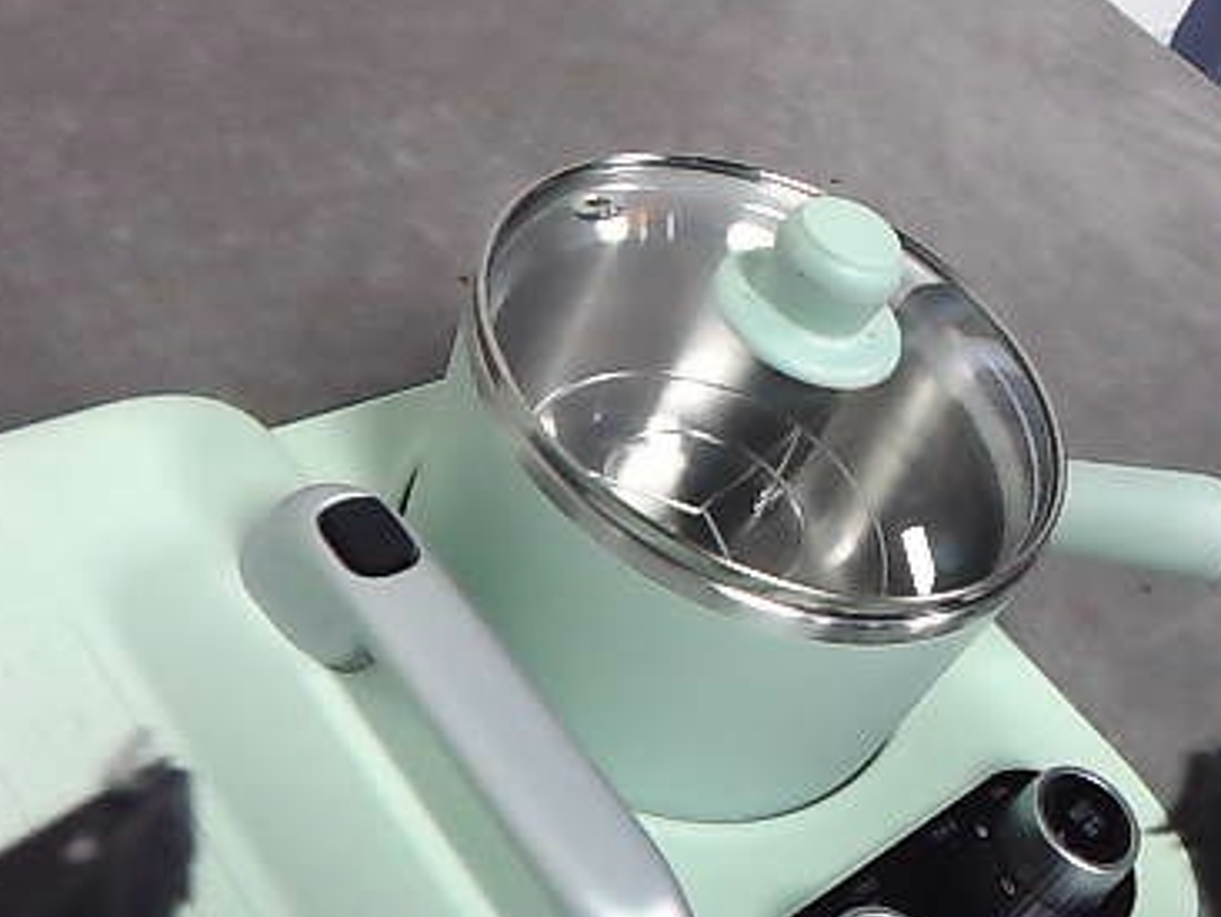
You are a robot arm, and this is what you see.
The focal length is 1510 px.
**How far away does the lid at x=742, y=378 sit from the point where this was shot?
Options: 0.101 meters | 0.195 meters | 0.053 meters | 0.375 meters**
0.375 meters

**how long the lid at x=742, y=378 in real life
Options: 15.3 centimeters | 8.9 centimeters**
15.3 centimeters

